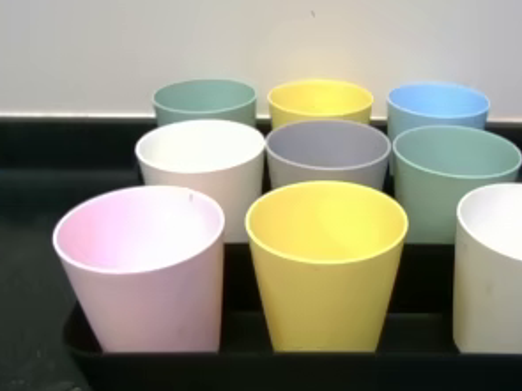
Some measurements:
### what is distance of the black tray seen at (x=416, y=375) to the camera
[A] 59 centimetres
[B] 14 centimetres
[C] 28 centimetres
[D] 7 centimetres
C

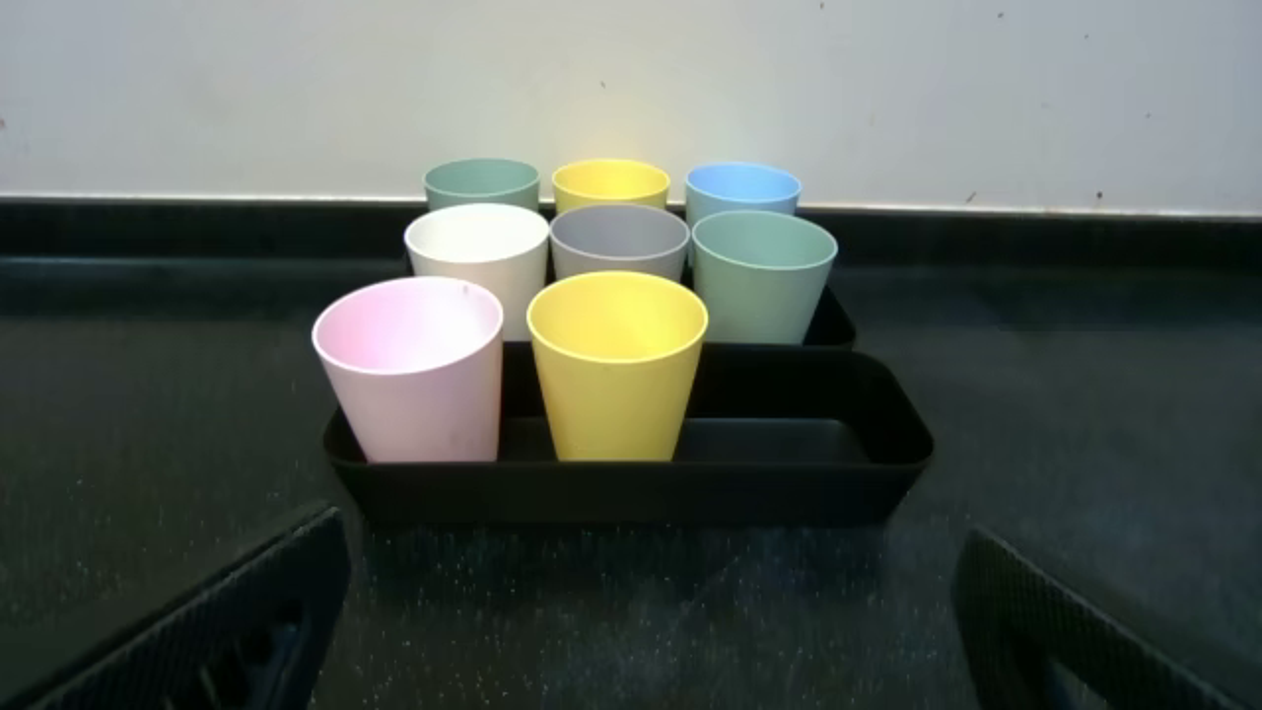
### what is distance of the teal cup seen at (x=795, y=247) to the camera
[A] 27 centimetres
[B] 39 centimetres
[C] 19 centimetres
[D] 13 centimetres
B

